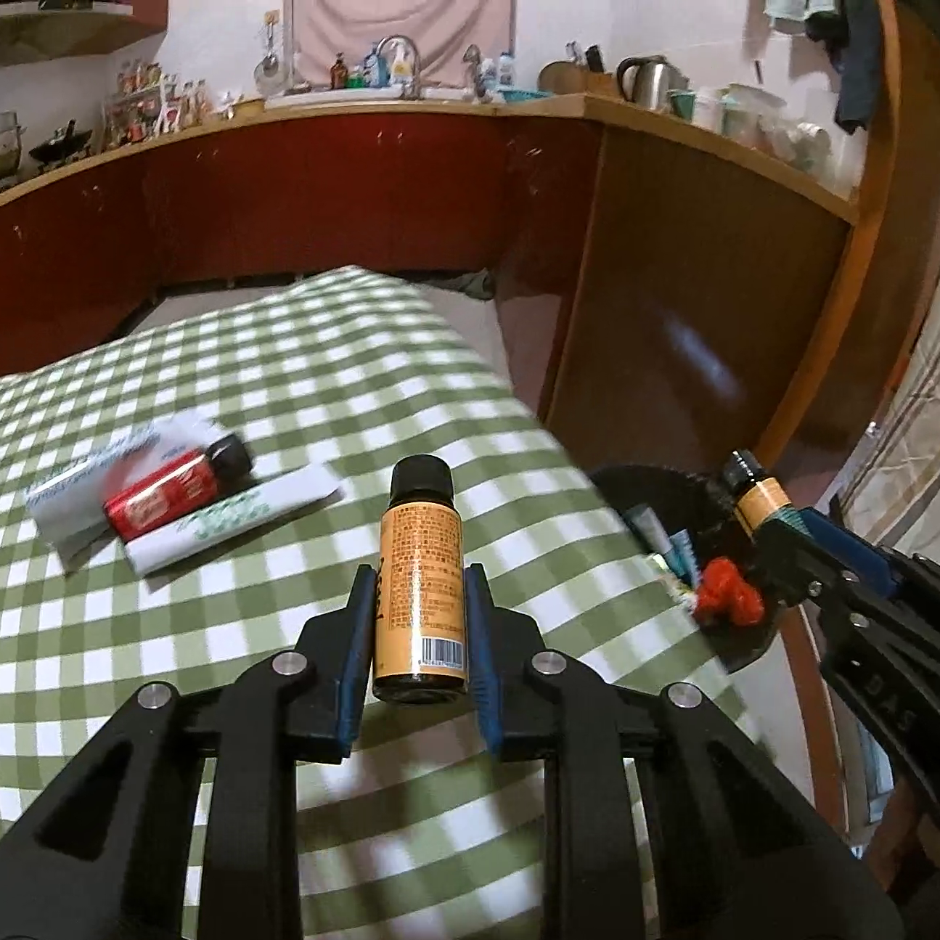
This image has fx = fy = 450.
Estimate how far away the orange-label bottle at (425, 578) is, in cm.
11.0
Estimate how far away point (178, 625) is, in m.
0.143
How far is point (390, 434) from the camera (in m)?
0.221
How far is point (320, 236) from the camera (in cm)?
157.1
